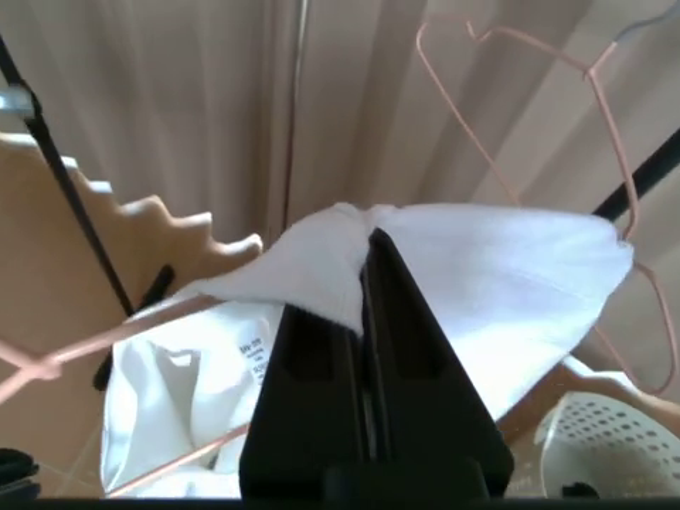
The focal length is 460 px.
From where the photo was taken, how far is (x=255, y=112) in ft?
3.28

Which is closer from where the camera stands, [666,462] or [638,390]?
[666,462]

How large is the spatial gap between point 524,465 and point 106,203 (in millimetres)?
1450

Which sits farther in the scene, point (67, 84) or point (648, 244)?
point (67, 84)

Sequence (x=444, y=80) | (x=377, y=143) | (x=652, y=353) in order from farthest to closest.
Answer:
(x=652, y=353) > (x=377, y=143) > (x=444, y=80)

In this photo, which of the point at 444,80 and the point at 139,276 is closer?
the point at 444,80

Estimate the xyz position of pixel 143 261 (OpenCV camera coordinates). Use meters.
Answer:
(-0.623, 0.021, 1.435)

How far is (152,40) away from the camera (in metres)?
0.91

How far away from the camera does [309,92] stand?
0.87 m

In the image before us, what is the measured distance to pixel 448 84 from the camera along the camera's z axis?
81.7 cm

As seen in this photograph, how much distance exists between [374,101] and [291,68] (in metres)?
0.17

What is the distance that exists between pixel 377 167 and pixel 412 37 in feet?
1.01

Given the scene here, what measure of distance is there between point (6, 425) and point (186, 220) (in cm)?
73.4

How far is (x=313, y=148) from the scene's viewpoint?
99.6cm

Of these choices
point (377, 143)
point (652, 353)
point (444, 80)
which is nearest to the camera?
point (444, 80)

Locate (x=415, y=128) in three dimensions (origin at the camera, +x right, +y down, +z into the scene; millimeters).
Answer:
(148, -246, 906)

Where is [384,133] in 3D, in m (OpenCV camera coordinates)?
(0.090, -0.242, 0.931)

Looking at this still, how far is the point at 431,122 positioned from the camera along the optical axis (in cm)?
89.6

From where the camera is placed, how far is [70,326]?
1290mm

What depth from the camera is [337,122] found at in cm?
94.3

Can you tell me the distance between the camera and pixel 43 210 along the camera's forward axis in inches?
58.18

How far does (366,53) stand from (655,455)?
3.606 feet

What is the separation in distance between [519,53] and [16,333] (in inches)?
55.40
